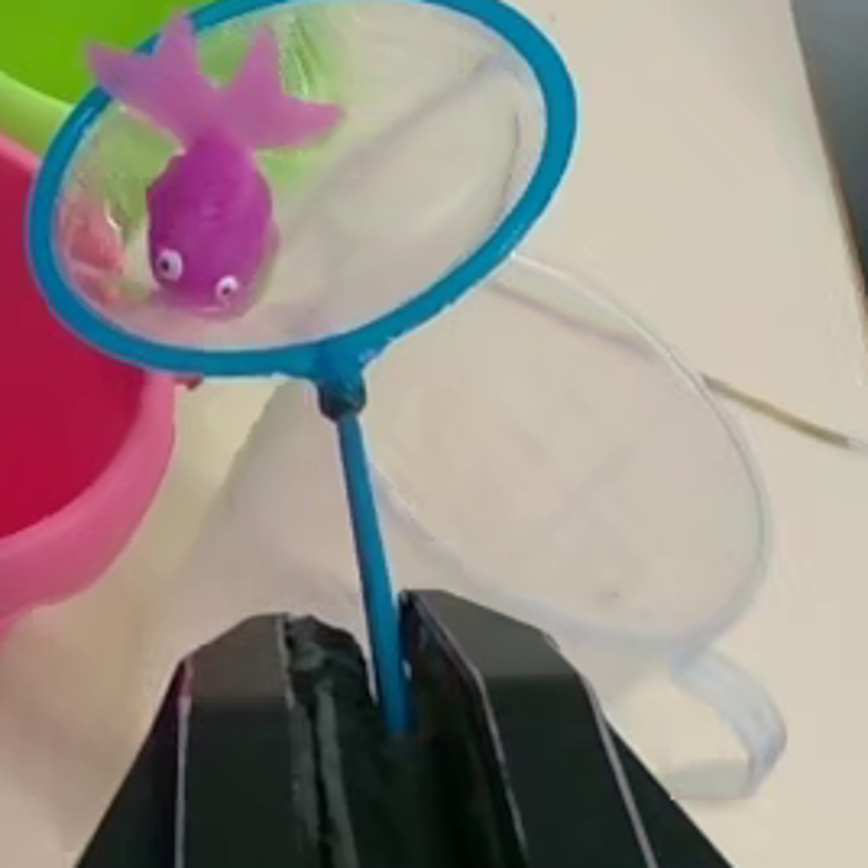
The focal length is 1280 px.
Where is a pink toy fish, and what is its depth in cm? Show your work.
Position in the image: (208, 202)
Endpoints: (155, 179), (332, 128)
Size in pixels = √((332 − 155)² + (179 − 128)²) = 184 px
Physical size ≈ 2.6 cm
Depth = focal length × physical size ÷ size in pixels = 1280 × 2.6 ÷ 184 = 18.1 cm
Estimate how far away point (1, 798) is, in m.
0.251
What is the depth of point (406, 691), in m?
0.084
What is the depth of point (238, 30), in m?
0.185
